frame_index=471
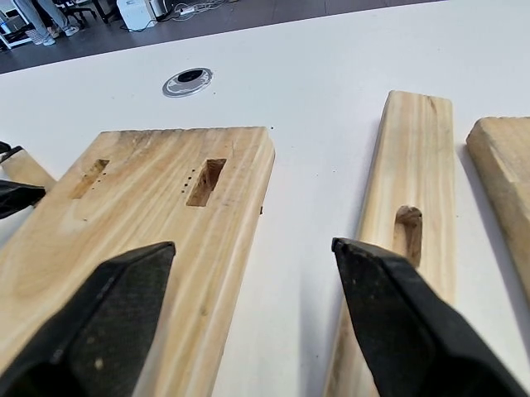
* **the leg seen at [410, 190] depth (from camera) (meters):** 0.135
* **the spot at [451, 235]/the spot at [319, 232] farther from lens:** spot at [319, 232]
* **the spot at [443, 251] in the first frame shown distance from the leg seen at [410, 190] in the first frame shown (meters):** 0.037
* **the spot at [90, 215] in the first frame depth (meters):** 0.152
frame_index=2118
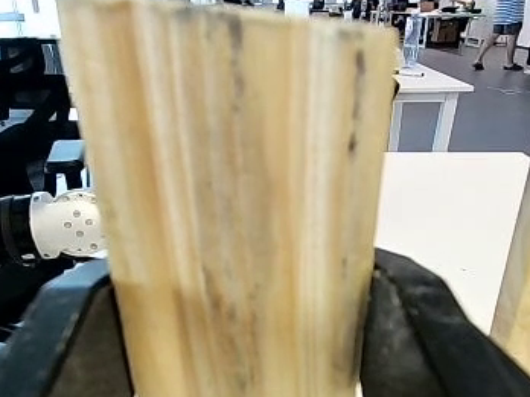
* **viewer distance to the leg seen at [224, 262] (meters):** 0.073
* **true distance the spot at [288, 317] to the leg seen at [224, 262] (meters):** 0.014
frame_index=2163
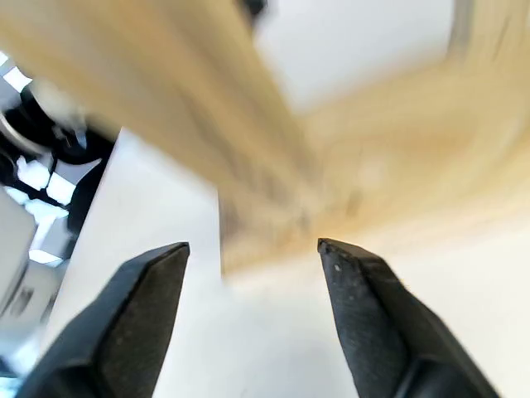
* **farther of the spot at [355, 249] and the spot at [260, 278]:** spot at [260, 278]
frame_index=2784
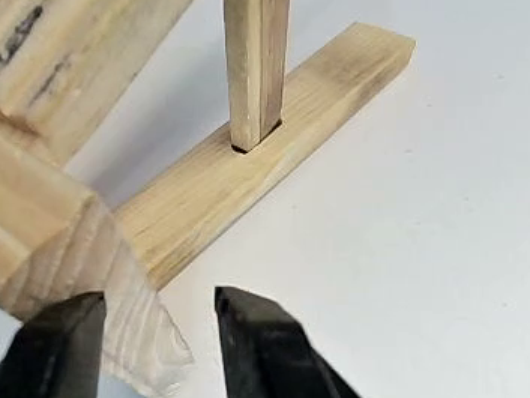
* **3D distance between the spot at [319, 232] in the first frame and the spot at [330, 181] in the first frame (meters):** 0.040
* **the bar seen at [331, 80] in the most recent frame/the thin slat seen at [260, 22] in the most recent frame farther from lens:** bar
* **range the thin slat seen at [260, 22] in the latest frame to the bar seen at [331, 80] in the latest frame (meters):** 0.082
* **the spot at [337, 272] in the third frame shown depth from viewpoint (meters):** 0.085
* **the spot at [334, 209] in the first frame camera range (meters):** 0.154
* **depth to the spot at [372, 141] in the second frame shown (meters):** 0.069
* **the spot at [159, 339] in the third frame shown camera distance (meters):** 0.078
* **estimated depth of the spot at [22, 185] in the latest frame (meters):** 0.086
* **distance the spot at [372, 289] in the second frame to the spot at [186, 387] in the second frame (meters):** 0.037
